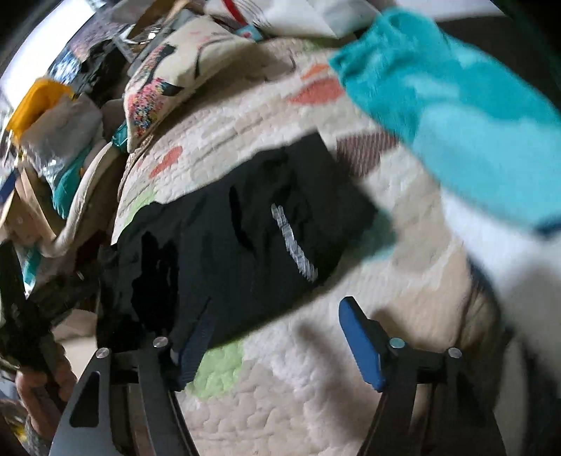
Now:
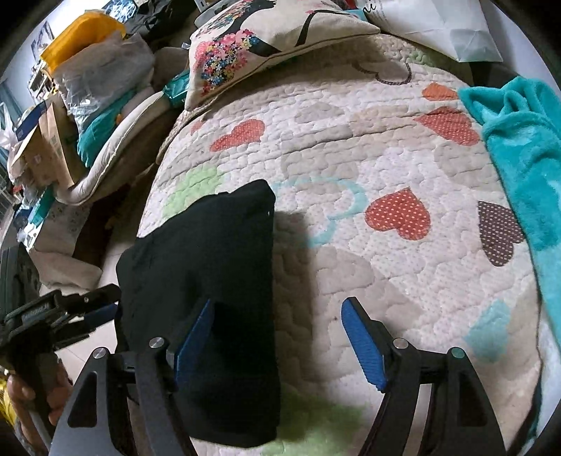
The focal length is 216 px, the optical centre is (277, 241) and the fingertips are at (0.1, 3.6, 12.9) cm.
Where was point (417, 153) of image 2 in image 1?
[284, 127]
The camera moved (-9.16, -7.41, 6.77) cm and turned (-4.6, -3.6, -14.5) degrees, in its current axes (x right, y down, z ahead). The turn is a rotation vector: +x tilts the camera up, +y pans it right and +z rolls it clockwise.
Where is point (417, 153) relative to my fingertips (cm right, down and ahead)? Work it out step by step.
In image 1: (284, 127)
Lens distortion: too large to triangulate
Estimated depth ≈ 19.6 cm
Right of the camera ≈ 16.1 cm
Down from the camera ≈ -10.2 cm
From the fingertips = (right, down, depth) - fingertips = (16.1, -10.2, 19.6) - (0.1, 3.6, 12.9) = (16.0, -13.8, 6.7) cm
Between the fingers? no
